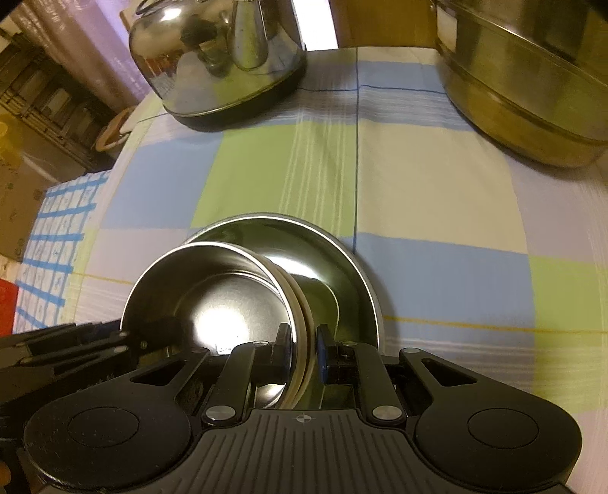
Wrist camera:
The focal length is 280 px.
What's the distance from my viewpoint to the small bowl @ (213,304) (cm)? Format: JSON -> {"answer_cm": 16.6}
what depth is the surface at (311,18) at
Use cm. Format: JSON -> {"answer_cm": 33.0}
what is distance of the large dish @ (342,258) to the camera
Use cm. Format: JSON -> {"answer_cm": 21.2}
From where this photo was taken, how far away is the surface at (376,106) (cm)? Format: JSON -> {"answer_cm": 29.8}
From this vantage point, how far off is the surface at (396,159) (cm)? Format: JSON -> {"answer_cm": 26.6}
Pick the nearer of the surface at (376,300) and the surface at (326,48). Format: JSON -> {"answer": "surface at (376,300)"}
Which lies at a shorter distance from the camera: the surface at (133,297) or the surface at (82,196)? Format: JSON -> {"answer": "surface at (133,297)"}
